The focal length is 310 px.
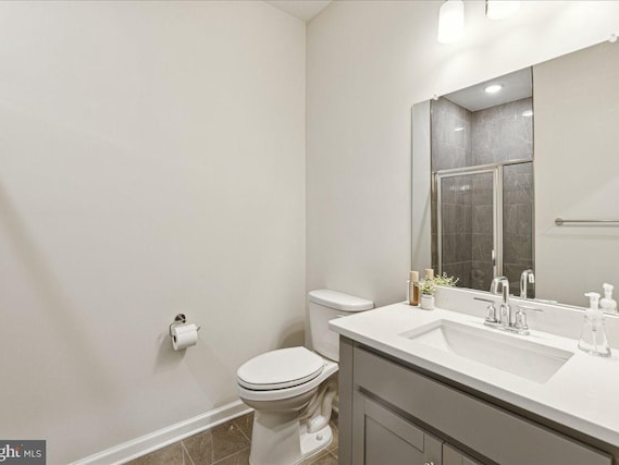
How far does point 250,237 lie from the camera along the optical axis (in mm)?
2046

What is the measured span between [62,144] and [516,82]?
1.97m

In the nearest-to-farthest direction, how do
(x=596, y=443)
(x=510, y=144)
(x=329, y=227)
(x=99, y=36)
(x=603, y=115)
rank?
(x=596, y=443)
(x=603, y=115)
(x=510, y=144)
(x=99, y=36)
(x=329, y=227)

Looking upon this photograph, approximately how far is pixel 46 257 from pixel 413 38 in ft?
6.68

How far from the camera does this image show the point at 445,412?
2.76 ft

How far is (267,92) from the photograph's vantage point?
2098 mm

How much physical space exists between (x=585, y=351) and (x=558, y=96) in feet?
2.83

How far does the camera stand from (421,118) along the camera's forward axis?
5.00ft

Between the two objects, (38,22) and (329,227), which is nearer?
(38,22)

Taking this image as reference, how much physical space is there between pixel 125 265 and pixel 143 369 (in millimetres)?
563

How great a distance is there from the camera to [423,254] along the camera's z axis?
5.00 feet

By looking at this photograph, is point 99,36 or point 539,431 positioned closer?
point 539,431

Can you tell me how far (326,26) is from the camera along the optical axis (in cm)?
209

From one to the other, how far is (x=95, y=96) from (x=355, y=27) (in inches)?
58.3

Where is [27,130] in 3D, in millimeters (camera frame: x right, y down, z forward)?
(-1231, -448, 1397)

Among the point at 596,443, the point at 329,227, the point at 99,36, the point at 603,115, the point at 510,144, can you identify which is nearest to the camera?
the point at 596,443

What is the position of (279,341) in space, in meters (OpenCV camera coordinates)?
(-0.21, 0.77, 2.20)

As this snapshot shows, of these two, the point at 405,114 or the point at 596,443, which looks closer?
the point at 596,443

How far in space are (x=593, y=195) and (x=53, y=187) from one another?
7.08 feet

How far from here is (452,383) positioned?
2.77ft

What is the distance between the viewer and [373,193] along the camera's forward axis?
178cm

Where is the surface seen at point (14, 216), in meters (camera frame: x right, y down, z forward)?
(-1.27, -0.07, 1.38)

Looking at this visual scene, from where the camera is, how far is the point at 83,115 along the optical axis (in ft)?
4.95
